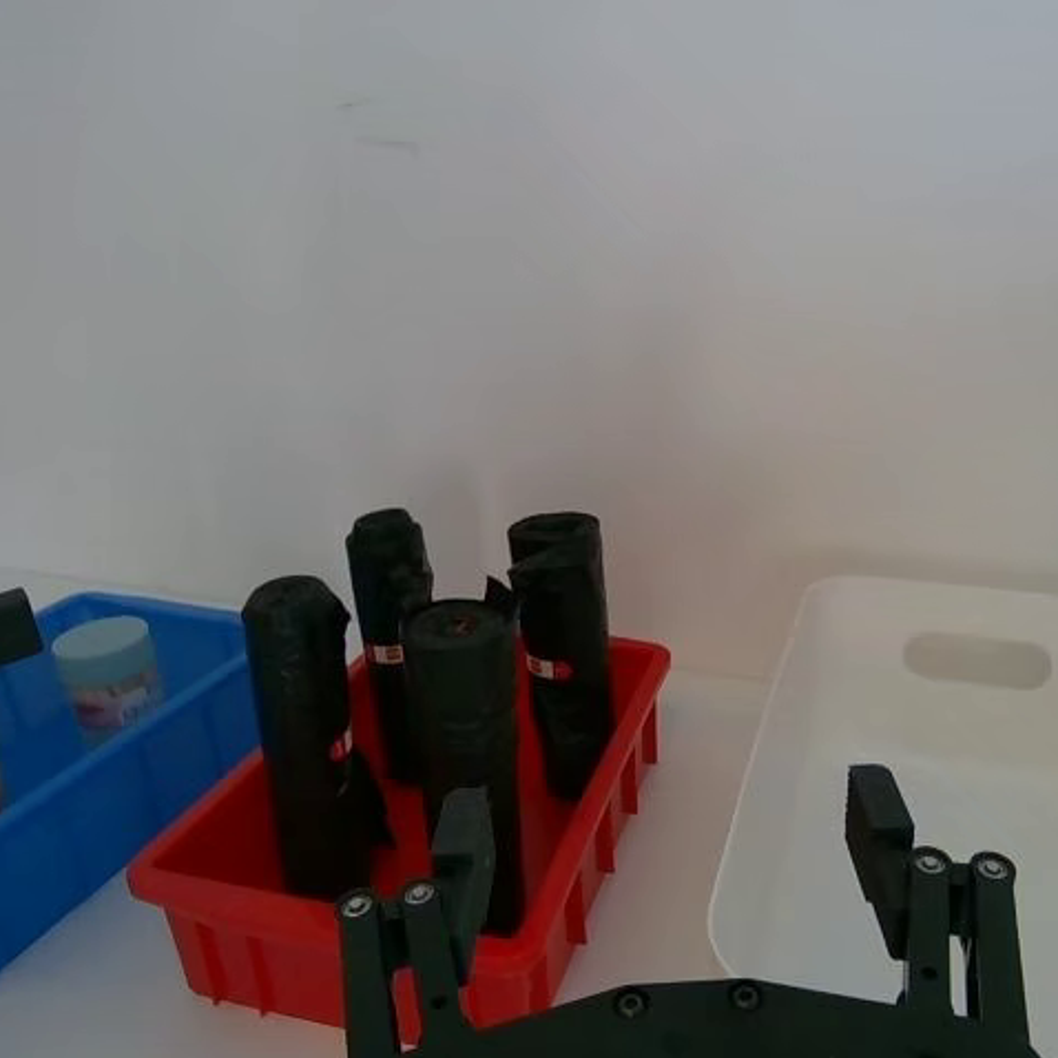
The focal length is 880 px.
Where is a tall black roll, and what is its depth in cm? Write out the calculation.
Position in the image: (459, 642)
Edge pixels: (423, 766), (516, 763)
Size in the image = √((516 − 423)² + (766 − 763)²) = 93 px
Physical size ≈ 3.8 cm
Distance = focal length × physical size / size in the image = 880 × 3.8 / 93 = 36.0 cm
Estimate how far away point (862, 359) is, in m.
0.517
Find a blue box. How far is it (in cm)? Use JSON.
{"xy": [85, 808], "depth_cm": 41.8}
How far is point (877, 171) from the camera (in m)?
0.478
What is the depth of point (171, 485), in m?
0.700
